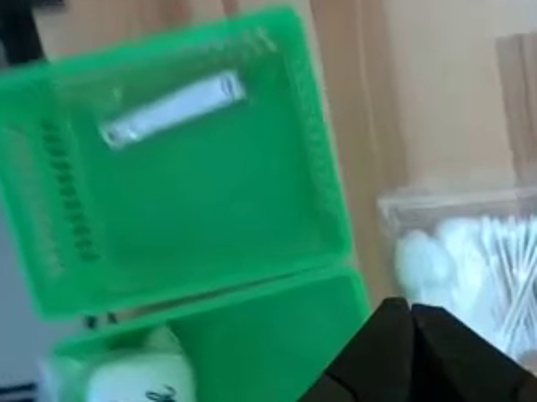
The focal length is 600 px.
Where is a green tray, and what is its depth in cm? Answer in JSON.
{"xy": [190, 214], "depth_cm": 32.5}
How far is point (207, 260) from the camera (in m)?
0.33
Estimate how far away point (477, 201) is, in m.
0.32
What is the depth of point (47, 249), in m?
0.28
